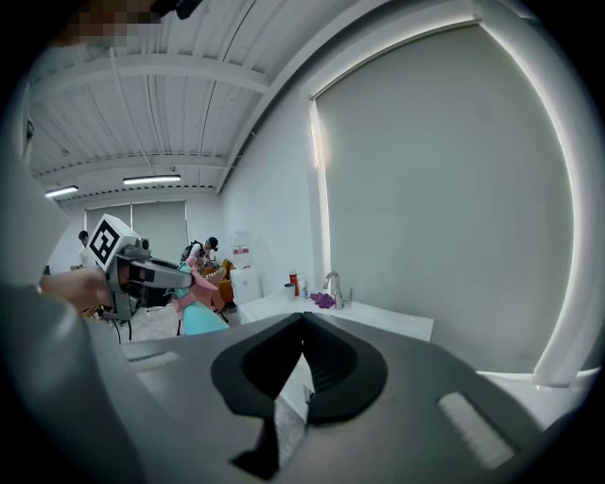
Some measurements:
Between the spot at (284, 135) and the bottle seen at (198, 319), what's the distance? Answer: Roughly 1.53m.
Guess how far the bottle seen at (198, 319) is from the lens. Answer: Roughly 0.19m.
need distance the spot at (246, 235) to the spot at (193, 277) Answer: Roughly 1.62m.
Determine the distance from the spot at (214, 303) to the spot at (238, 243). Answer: Roughly 0.87m.
